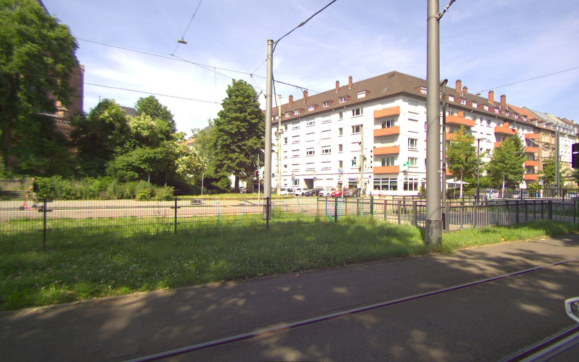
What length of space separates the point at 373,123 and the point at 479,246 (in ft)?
143

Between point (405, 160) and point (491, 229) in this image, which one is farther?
point (405, 160)

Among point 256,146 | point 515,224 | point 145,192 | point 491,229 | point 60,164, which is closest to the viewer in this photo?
point 491,229

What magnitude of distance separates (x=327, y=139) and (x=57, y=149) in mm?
40184

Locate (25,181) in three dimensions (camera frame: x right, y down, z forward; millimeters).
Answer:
(-22708, -154, 25325)

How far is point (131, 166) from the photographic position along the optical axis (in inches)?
1207

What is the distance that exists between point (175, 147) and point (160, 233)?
86.8 feet

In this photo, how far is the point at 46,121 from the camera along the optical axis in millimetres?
28968

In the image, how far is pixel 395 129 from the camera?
148 ft

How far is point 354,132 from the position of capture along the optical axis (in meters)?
51.5

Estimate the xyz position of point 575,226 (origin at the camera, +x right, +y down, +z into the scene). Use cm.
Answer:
(1022, 149, 1068)

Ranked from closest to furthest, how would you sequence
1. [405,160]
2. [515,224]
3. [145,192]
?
1. [515,224]
2. [145,192]
3. [405,160]

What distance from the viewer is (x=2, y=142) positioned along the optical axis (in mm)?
26828

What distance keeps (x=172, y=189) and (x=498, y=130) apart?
61575 millimetres

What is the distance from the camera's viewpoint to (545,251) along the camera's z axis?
6.88 meters

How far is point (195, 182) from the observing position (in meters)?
41.2

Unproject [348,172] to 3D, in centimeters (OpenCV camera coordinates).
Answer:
(1004, -179, 5217)

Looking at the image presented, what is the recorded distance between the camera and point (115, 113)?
2991 cm

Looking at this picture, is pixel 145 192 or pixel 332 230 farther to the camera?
pixel 145 192

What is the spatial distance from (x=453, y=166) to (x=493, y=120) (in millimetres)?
31652

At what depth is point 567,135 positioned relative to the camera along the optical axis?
259ft

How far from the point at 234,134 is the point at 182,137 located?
24.6ft

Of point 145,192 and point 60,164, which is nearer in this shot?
point 145,192
